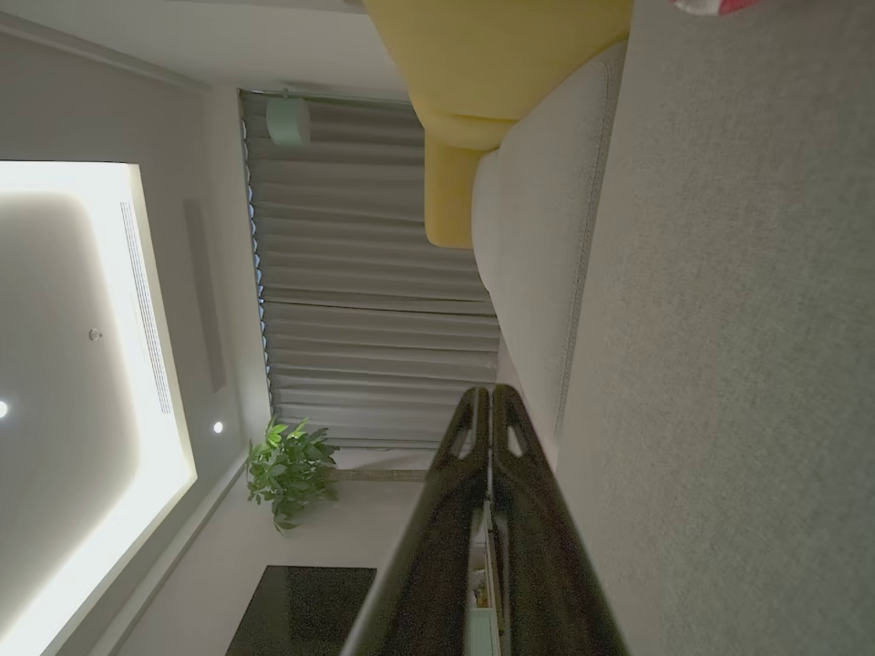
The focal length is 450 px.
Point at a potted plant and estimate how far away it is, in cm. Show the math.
Position in the image: (288, 461)
Edges: (247, 475), (331, 475)
Apparent size = 331 - 247 = 84 px
Real size ≈ 61.6 cm
Depth = focal length * real size / apparent size = 450 * 61.6 / 84 = 330.0 cm
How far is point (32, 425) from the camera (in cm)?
210.3
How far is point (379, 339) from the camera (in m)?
3.950
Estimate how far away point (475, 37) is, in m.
0.639
